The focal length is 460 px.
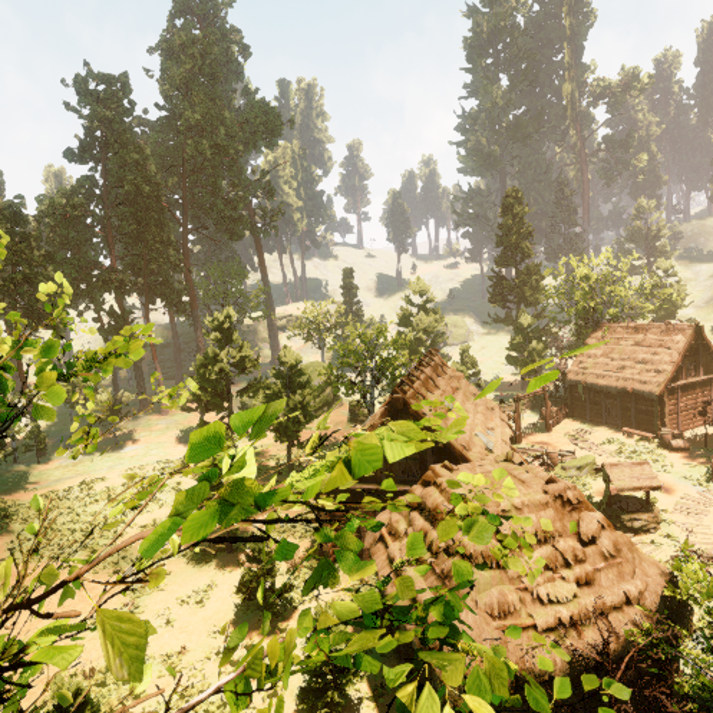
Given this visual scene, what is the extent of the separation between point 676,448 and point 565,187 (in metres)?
60.2

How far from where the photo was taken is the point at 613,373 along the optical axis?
36436 millimetres

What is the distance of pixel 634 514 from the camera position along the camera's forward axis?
21715mm

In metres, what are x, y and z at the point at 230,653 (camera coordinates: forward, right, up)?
(5.00, -1.34, -3.14)

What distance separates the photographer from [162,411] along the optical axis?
163 feet

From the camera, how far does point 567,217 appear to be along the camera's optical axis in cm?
7736

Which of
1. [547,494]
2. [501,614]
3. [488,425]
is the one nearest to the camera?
[501,614]

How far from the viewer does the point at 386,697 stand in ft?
47.7

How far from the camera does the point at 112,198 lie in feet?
160

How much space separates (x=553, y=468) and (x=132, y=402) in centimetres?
4668

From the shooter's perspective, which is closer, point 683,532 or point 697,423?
point 683,532

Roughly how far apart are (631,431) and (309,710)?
29575 mm

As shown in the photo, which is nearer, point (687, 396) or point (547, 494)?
point (547, 494)

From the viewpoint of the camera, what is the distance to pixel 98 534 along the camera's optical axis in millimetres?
26176

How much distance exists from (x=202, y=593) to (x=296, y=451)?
17578 mm

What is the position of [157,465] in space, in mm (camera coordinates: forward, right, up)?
(34796, -14988, -8131)

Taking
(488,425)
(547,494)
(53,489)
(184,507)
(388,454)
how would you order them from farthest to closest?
(53,489), (488,425), (547,494), (388,454), (184,507)

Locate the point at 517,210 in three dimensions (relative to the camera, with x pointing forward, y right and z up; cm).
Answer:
(5406, 1912, 1750)

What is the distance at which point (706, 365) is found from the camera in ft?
116

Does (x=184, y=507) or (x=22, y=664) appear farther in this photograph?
(x=22, y=664)

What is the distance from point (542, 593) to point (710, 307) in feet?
244

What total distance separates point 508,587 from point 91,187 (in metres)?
55.6

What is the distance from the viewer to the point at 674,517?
22947 millimetres
